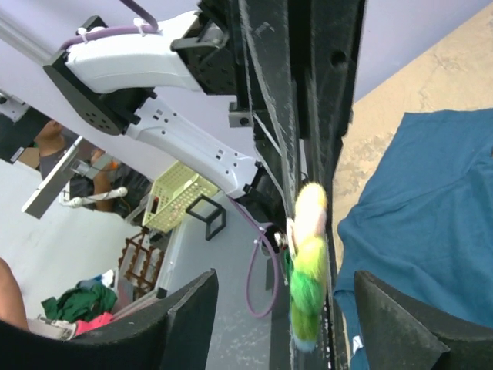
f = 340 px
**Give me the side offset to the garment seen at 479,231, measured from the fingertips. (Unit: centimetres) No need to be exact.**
Right 23 centimeters

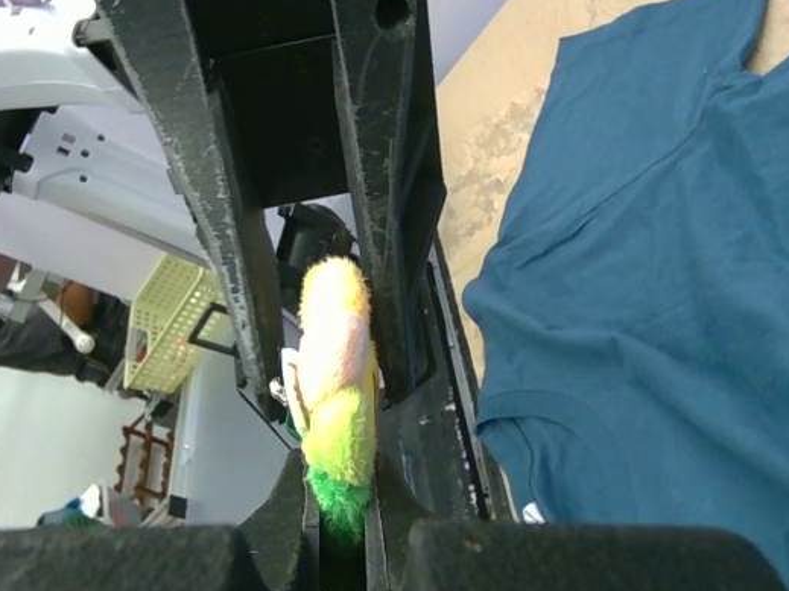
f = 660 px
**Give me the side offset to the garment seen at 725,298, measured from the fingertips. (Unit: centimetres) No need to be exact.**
Right 20 centimeters

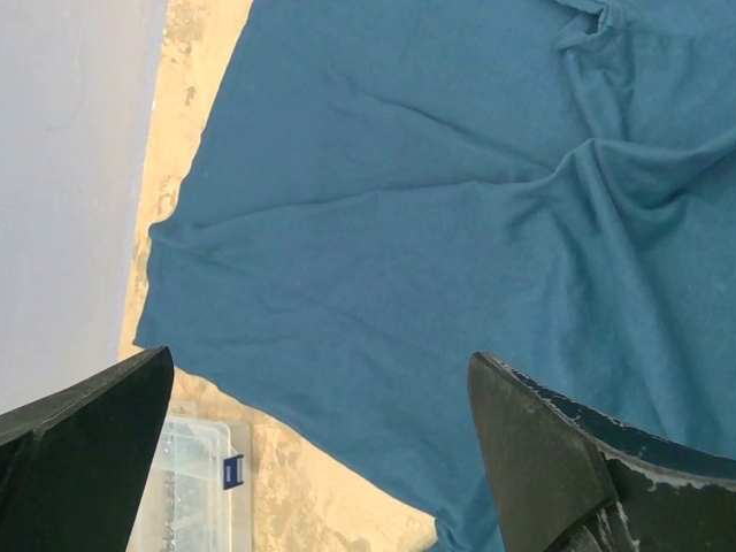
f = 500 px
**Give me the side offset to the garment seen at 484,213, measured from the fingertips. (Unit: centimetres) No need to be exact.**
Right 10 centimeters

